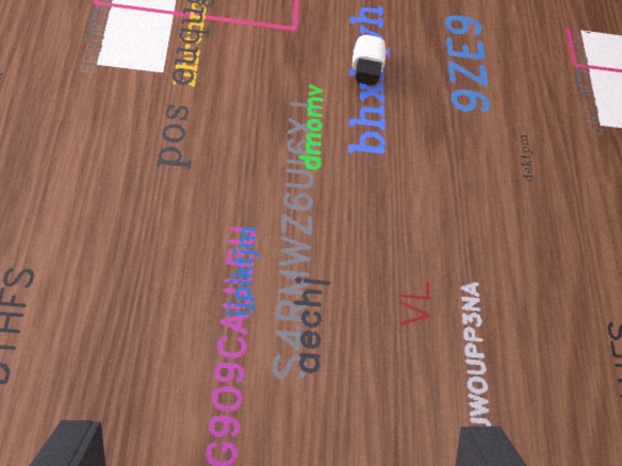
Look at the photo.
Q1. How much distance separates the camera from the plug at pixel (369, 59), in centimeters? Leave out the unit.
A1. 35.3

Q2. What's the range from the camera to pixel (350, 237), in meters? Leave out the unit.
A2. 0.314

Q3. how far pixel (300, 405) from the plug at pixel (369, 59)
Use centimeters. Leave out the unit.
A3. 21.2

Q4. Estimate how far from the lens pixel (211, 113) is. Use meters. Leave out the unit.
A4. 0.335

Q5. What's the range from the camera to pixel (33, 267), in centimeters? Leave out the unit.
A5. 27.9

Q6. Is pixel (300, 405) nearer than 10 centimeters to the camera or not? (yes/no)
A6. no

